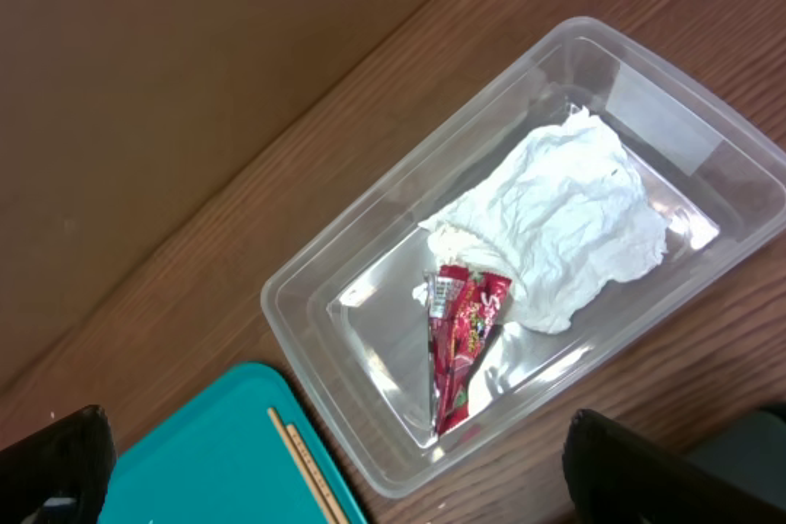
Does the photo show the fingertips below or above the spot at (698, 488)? Above
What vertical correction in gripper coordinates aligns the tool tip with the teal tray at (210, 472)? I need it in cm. 32.7 centimeters down
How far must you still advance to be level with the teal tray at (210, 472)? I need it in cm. Approx. 27.5 centimeters
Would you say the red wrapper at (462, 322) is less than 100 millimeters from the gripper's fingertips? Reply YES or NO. NO
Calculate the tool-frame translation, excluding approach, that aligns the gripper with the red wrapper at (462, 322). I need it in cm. 9.4 centimeters to the right, 12.2 centimeters down
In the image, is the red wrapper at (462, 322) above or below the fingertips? Above
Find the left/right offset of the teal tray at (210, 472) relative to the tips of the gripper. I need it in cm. 13.1 centimeters to the left
